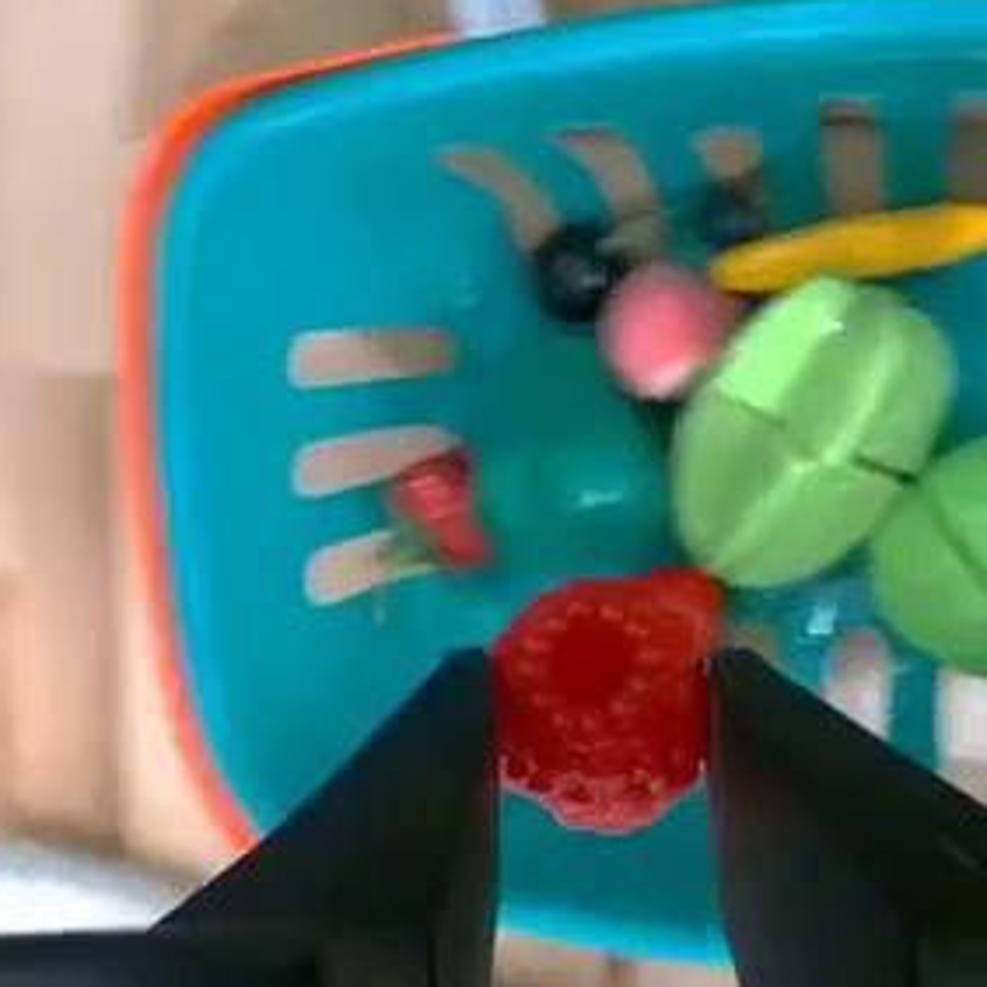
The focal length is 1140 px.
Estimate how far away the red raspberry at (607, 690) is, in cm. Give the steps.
Real size ≈ 2.3 cm
Edges: (607, 582), (607, 831)
Apparent size = 831 - 582 = 249 px
Distance from the camera = focal length × real size / apparent size = 1140 × 2.3 / 249 = 10.5 cm
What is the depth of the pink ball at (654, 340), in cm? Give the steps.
Real size ≈ 3.1 cm
Edges: (625, 390), (695, 273)
Apparent size = √((695 - 625)² + (390 - 273)²) = 136 px
Distance from the camera = focal length × real size / apparent size = 1140 × 3.1 / 136 = 26.0 cm
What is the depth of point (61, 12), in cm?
33.8
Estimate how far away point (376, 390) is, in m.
0.300
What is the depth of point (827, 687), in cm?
27.7
